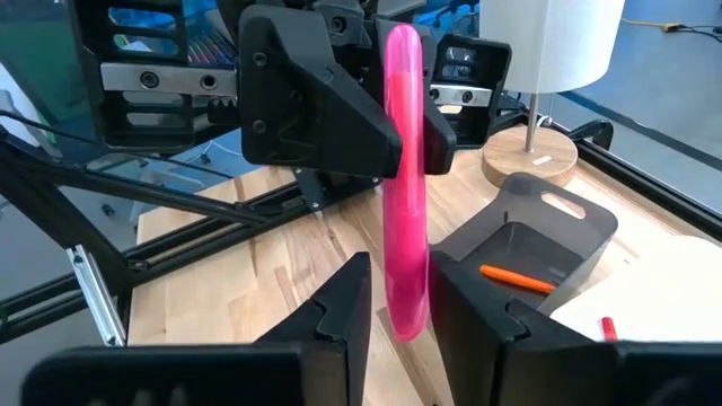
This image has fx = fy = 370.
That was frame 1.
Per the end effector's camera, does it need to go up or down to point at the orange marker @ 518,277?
Down
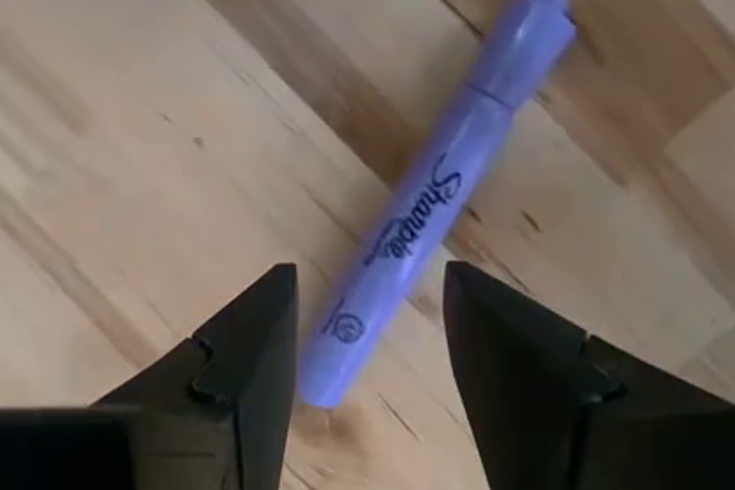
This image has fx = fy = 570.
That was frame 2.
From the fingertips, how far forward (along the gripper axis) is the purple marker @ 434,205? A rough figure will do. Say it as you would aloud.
Thirty-six millimetres
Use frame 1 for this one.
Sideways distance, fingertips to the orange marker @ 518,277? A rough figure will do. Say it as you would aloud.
Right: one hundred seventy millimetres
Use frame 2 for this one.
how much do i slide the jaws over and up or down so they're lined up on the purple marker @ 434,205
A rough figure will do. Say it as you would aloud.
Right: seventeen millimetres and up: two millimetres
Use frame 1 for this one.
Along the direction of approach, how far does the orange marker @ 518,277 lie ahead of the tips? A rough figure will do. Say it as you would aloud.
Two hundred eighty-five millimetres
